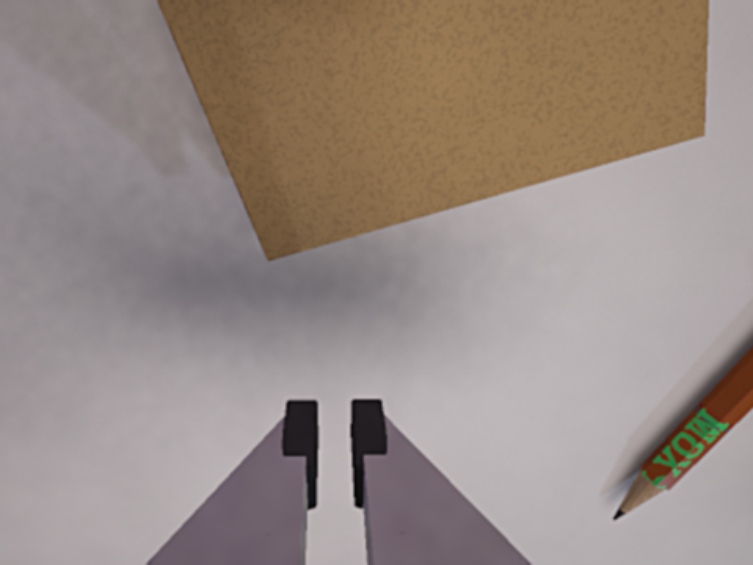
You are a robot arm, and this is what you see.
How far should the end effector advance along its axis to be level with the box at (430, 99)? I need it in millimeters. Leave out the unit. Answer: 16
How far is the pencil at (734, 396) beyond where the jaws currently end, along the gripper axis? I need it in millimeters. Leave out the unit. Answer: 26
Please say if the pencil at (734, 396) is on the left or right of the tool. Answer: right
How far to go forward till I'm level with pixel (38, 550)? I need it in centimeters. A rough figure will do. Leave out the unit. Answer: 5
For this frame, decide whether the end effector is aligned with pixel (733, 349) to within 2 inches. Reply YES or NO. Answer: NO
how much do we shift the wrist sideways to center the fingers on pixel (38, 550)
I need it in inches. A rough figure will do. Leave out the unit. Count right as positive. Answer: -5
